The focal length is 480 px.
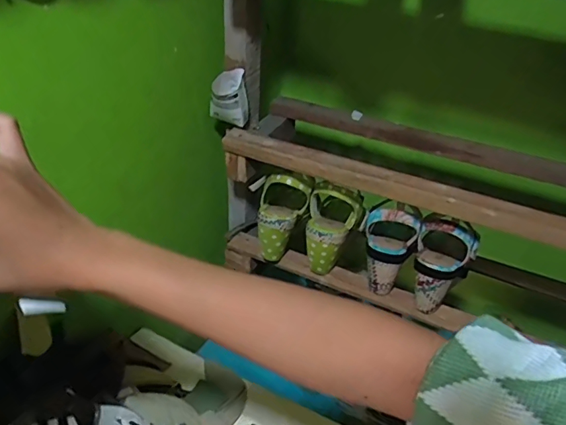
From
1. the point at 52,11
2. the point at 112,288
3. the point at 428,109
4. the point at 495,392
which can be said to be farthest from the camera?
the point at 428,109

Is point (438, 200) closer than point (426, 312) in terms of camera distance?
Yes

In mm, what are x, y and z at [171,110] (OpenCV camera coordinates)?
(-162, -147, 699)

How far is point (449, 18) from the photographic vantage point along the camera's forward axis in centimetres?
75.0

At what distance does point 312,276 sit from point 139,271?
0.516 meters

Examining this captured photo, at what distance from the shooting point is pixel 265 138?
724mm

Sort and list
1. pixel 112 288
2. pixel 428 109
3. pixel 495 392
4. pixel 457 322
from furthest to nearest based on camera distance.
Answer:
1. pixel 428 109
2. pixel 457 322
3. pixel 112 288
4. pixel 495 392

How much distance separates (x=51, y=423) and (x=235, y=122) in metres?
0.466

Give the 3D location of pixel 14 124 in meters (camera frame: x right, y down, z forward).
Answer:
(-0.169, -0.055, 0.302)

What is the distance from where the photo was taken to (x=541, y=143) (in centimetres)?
88.7

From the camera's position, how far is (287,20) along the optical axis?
882 millimetres

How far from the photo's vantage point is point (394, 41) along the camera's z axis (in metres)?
0.866

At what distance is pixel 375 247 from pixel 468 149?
20.3 centimetres

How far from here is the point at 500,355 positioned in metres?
0.273

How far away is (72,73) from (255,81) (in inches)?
11.75

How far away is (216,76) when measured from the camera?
0.733m

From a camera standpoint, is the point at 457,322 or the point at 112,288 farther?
the point at 457,322

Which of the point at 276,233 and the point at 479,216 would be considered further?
the point at 276,233

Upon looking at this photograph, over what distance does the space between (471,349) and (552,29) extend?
0.546 meters

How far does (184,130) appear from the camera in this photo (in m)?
0.738

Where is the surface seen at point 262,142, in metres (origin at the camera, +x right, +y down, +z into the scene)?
(-0.030, -0.103, 0.712)

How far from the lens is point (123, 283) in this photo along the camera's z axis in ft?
0.972
